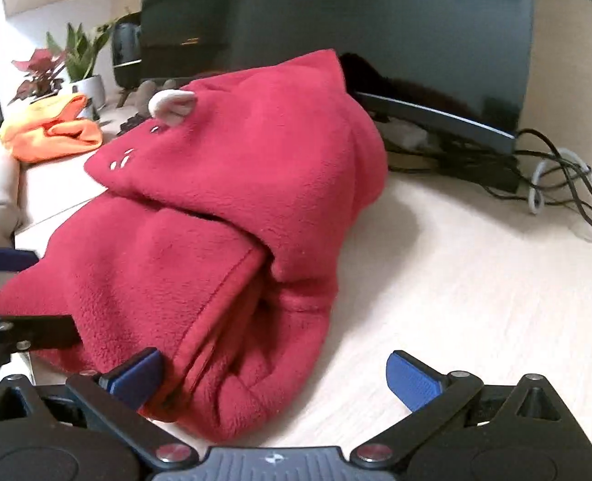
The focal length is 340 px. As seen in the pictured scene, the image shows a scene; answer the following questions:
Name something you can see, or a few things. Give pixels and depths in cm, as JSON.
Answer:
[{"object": "pale desk", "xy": [475, 283], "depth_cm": 25.0}]

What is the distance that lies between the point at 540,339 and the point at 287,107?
0.809 feet

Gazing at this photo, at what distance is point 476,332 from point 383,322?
0.069m

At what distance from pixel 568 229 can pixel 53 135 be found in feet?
2.683

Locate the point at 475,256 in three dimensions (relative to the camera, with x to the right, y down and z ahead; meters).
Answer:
(0.163, 0.011, 0.280)

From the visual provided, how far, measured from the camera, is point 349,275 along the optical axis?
0.844ft

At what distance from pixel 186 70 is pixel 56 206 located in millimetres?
305

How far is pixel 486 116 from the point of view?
23.1 centimetres

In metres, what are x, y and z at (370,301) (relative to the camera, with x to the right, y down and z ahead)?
(0.053, 0.042, 0.235)

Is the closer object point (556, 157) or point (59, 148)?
point (556, 157)

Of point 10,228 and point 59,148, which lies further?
point 59,148

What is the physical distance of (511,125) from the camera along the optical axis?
0.218 metres

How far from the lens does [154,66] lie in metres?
0.580

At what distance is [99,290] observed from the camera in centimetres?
15.3

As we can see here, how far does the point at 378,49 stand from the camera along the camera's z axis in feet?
0.907

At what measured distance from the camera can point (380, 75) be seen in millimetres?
286

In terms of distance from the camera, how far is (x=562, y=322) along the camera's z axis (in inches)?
8.22
